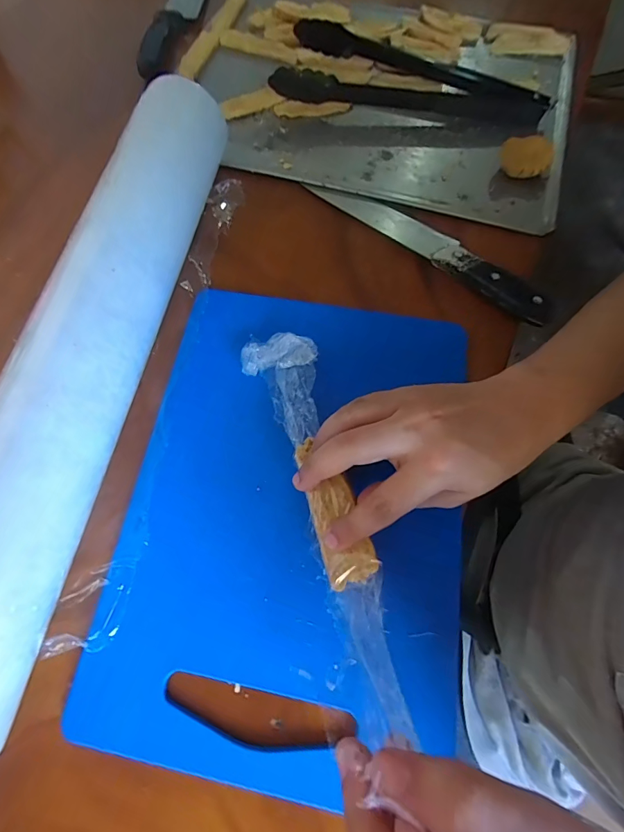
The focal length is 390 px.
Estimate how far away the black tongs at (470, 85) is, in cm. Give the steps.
Opposite edges: (276, 69), (539, 120)
Actual span ≈ 29.6 cm
Apparent span = √((539 - 276)² + (120 - 69)²) = 268 px
Depth = focal length × actual span / apparent span = 390 × 29.6 / 268 = 43.1 cm
